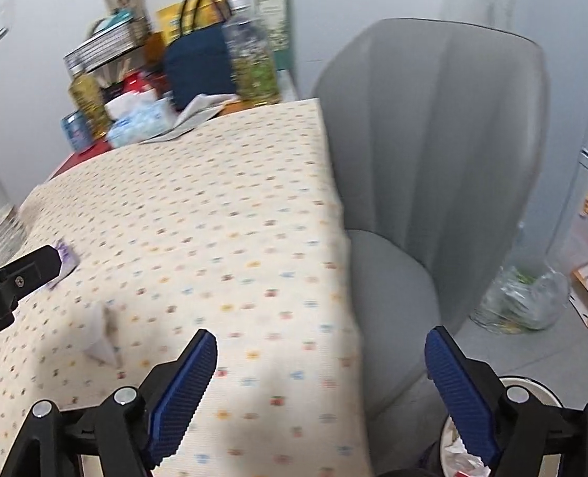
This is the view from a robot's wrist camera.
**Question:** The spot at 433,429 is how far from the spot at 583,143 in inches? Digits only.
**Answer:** 35.9

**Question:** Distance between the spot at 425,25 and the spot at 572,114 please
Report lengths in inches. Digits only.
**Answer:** 21.0

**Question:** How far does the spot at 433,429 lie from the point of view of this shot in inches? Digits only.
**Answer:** 28.5

